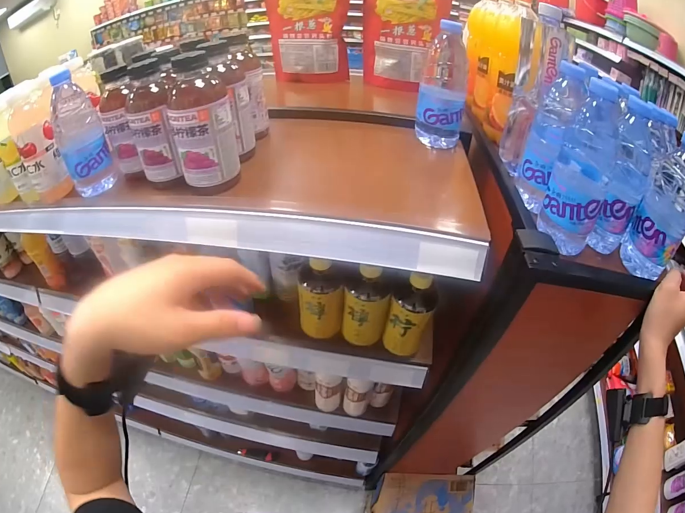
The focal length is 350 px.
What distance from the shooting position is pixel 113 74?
1.123 ft

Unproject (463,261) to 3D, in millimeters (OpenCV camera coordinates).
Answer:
(128, 3, 354)

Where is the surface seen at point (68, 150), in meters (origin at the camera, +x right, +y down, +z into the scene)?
(-0.355, -0.158, 0.346)

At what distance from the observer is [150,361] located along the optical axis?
280 millimetres

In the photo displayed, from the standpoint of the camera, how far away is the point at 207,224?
1.232ft

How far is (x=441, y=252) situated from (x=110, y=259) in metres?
0.535

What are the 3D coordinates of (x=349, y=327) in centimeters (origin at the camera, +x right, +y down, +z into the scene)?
(1.2, 10.8, 52.7)

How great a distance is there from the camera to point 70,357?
195 mm

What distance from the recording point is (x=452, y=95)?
44.8 cm

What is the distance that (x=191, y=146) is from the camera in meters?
0.344

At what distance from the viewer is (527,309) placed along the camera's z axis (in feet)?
1.127

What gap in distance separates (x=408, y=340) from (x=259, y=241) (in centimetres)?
27.3

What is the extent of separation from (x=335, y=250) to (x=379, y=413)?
599 millimetres

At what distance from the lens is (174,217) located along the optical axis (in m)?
0.383

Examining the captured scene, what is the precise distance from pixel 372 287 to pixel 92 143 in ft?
1.454

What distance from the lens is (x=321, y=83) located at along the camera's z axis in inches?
28.77
